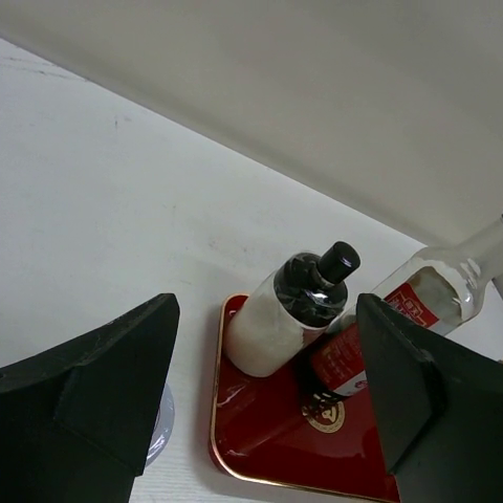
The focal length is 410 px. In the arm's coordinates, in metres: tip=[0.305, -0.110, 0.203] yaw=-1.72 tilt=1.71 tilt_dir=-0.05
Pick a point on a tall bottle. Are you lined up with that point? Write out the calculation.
Tall bottle: pixel (438, 287)
Where the gripper would land, going straight down: (101, 476)
Offset right in the picture ≈ 0.155 m
Offset up in the picture ≈ 0.107 m
Picture right, in the arm's axes = (cos(yaw), sin(yaw)) = (cos(-1.72), sin(-1.72)) = (-0.149, -0.989)
Picture up, in the arm's axes = (-sin(yaw), cos(yaw)) = (0.989, -0.149)
Move = offset right * picture right + offset up * picture up = 0.155 * (-0.149, -0.989) + 0.107 * (0.989, -0.149) = (0.083, -0.169) m
Goal = tip + move = (0.305, -0.110) + (0.083, -0.169) = (0.388, -0.279) m
Distance to move = sqrt(0.083^2 + (-0.169)^2) = 0.188 m
Lined up (within 0.02 m)? 0.188 >= 0.02, so no
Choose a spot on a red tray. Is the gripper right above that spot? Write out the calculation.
Red tray: pixel (263, 442)
Where the gripper would land, going straight down: (101, 476)
Offset right in the picture ≈ 0.115 m
Offset up in the picture ≈ 0.050 m
Picture right, in the arm's axes = (cos(yaw), sin(yaw)) = (cos(-1.72), sin(-1.72)) = (-0.149, -0.989)
Picture up, in the arm's axes = (-sin(yaw), cos(yaw)) = (0.989, -0.149)
Move = offset right * picture right + offset up * picture up = 0.115 * (-0.149, -0.989) + 0.050 * (0.989, -0.149) = (0.032, -0.121) m
Goal = tip + move = (0.305, -0.110) + (0.032, -0.121) = (0.337, -0.231) m
Distance to move = sqrt(0.032^2 + (-0.121)^2) = 0.125 m
Lined up (within 0.02 m)? 0.125 >= 0.02, so no
